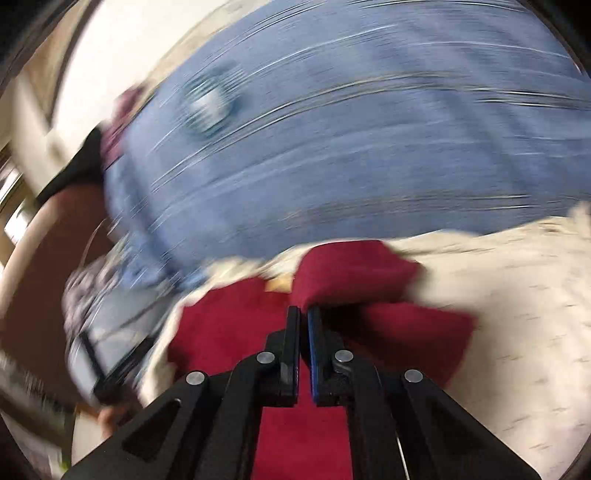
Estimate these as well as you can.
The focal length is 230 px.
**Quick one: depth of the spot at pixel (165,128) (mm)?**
Close to 337 mm.

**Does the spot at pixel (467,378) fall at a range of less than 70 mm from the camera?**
No.

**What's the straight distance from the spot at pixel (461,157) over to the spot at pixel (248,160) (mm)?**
I'd say 288 mm.

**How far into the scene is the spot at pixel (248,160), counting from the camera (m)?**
Depth: 0.31 m.

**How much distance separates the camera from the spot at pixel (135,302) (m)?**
About 0.48 m from the camera.

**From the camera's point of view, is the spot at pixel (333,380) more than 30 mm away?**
Yes.

